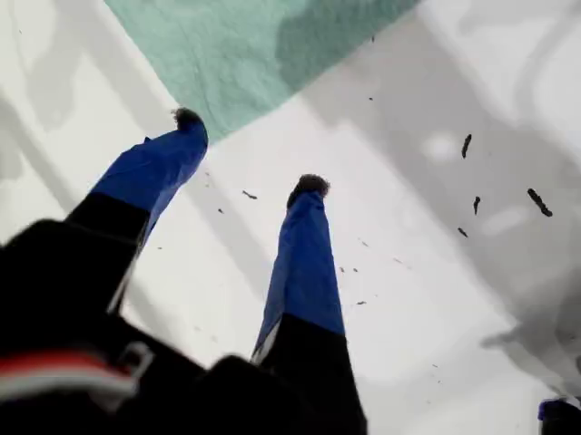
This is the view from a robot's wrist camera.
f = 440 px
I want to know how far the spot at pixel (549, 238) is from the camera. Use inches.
7.7 in
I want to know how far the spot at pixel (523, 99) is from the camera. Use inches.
6.8 in
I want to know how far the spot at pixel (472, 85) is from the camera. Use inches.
7.1 in
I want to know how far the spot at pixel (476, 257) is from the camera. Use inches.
8.5 in
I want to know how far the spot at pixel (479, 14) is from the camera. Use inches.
6.6 in
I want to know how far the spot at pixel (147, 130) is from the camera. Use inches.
11.2 in
